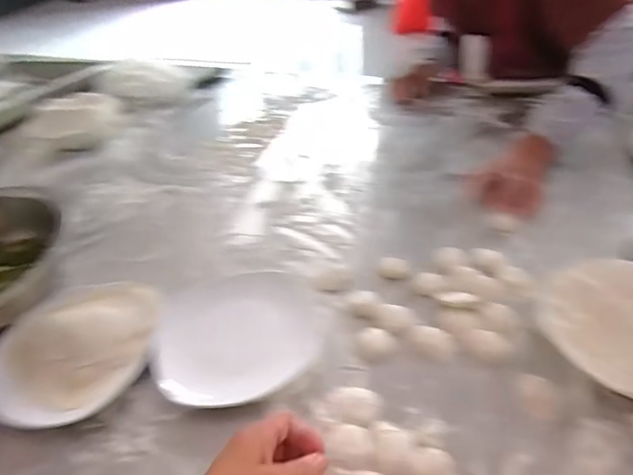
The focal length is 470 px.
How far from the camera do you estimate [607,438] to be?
426 millimetres

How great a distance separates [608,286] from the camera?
0.497 meters

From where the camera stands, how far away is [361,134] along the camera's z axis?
943 mm

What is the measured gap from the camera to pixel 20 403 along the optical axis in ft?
1.611

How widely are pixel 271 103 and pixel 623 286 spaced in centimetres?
76.5

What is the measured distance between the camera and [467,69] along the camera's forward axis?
37.80 inches

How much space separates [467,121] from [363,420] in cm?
62.6

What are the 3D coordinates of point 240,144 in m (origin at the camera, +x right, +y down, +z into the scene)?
(-0.147, -0.180, 0.900)

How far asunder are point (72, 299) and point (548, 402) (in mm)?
542

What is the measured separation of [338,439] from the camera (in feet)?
1.451

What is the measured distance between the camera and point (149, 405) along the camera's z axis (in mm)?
488

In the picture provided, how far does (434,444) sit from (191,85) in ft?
3.212

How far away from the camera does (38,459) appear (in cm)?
46.0

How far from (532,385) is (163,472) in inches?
14.62

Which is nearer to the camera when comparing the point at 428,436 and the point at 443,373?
the point at 428,436

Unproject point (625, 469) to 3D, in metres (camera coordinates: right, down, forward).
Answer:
(0.268, 0.201, 0.403)

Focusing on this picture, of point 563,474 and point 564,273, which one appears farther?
point 564,273

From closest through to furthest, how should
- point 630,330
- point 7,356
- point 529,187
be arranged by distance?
point 630,330
point 7,356
point 529,187

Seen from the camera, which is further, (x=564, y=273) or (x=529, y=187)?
(x=529, y=187)

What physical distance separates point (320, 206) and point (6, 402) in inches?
18.35

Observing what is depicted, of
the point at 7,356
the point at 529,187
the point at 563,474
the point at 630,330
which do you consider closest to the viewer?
the point at 563,474

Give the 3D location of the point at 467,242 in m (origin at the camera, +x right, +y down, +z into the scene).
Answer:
(0.211, 0.007, 0.652)

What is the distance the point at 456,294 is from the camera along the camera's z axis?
1.833 feet
